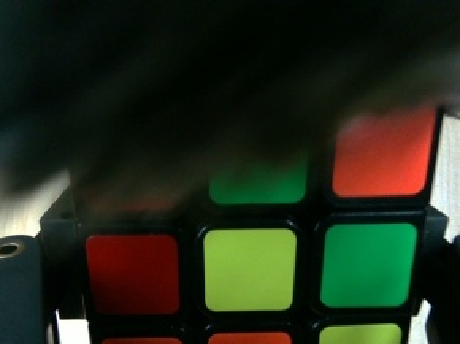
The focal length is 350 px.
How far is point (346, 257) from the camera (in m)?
0.068
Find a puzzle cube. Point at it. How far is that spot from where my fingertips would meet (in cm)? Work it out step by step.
Where the fingertips would meet: pixel (235, 196), depth ≈ 11.2 cm
Puzzle cube: pixel (249, 268), depth ≈ 6.9 cm
Forward = object depth − fingertip depth = 6.9 − 11.2 = -4.3 cm
Right of the fingertips ≈ -0.1 cm
Down from the fingertips ≈ 1.4 cm
Straight-line distance = √(forward² + right² + down²) = √((-4.3)² + (-0.1)² + 1.4²) = 4.5 cm
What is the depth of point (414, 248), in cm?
6.7
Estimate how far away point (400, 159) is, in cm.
6.6
